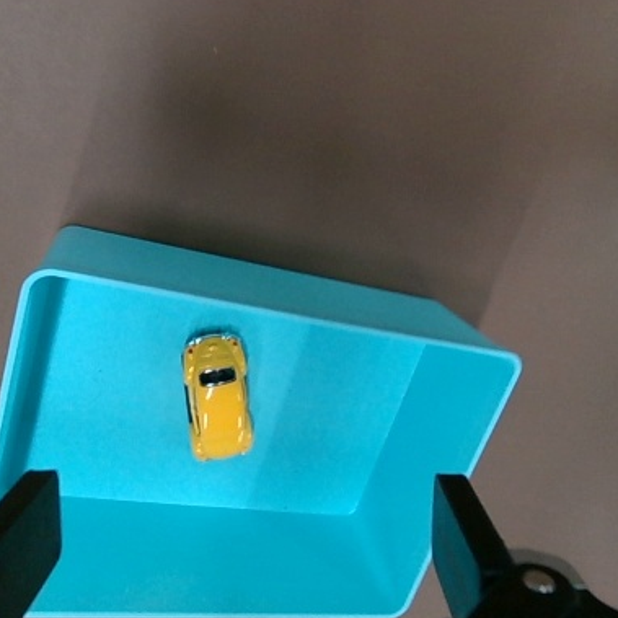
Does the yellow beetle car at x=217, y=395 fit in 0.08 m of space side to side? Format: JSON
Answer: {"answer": true}
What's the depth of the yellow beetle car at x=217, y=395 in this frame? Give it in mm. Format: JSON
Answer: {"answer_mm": 460}
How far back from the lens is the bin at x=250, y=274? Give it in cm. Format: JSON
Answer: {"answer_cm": 42.6}
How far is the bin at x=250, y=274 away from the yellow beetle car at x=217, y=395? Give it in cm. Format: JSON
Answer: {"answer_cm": 9.9}
